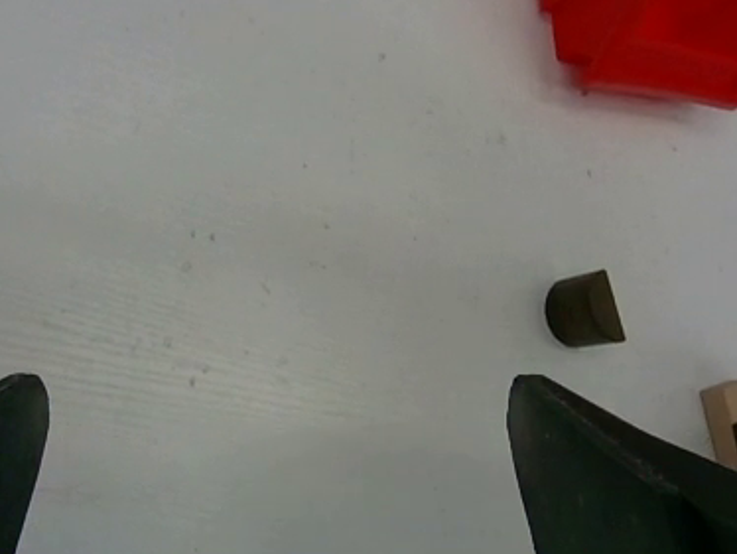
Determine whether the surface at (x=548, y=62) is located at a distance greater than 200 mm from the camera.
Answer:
Yes.
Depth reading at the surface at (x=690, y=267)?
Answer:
454 mm.
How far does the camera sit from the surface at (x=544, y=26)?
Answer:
428 mm.
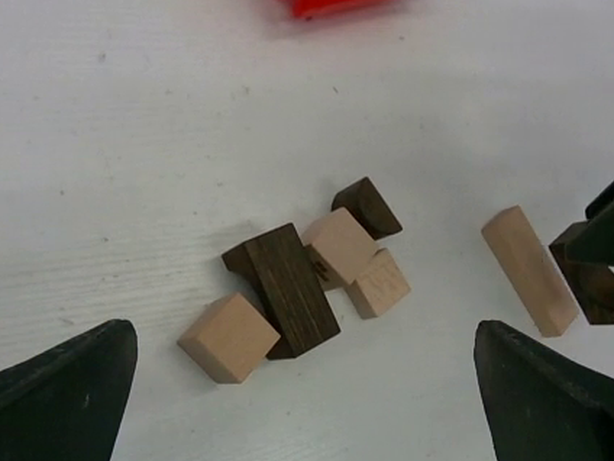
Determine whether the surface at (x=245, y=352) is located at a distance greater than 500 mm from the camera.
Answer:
No.
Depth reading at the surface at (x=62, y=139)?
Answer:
268 mm.
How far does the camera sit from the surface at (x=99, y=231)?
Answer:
265 mm.
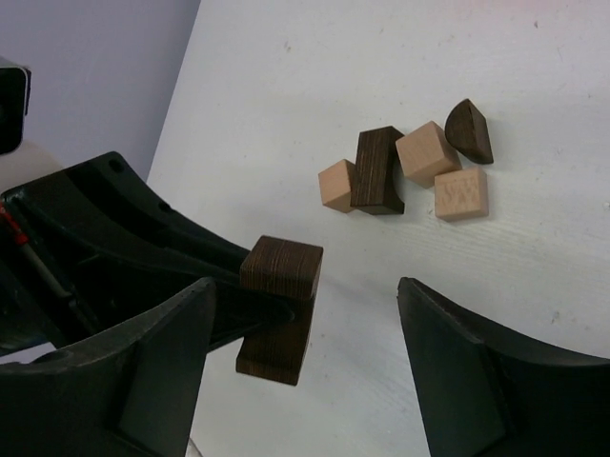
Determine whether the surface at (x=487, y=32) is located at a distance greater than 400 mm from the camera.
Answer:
No.
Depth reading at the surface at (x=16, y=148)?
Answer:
170 mm.
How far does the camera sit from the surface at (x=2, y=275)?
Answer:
160 mm.
